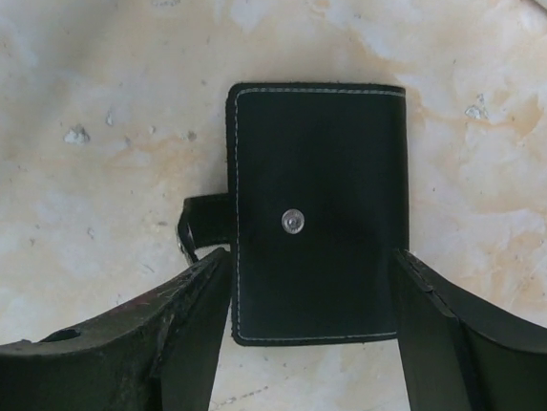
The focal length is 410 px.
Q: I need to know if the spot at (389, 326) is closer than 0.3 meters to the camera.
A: yes
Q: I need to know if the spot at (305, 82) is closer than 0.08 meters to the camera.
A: no
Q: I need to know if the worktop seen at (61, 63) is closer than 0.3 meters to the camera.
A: yes
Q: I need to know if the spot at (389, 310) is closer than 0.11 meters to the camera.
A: no
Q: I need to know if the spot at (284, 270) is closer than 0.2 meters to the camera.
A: yes
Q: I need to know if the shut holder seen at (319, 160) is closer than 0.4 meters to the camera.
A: yes
